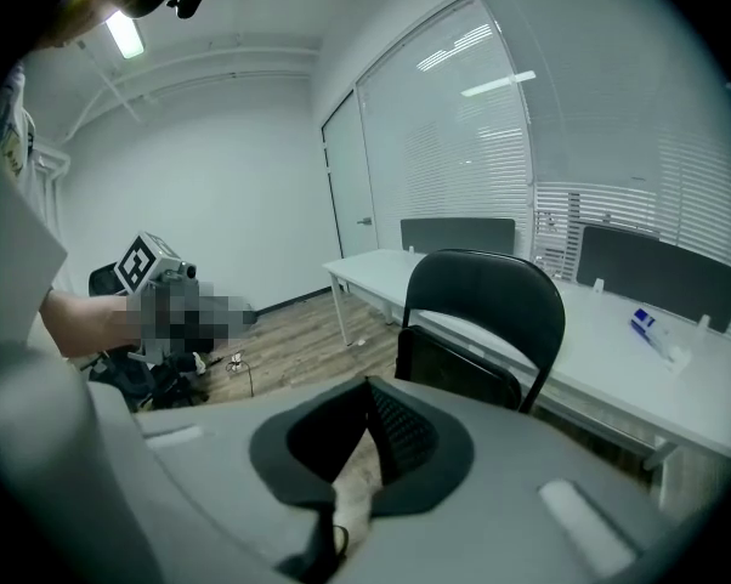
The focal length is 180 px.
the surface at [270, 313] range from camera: 239 cm.
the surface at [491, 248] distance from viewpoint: 80 cm.
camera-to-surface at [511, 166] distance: 59 cm.
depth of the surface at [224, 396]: 113 cm.
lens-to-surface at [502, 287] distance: 33 cm.
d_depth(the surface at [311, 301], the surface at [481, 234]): 178 cm.
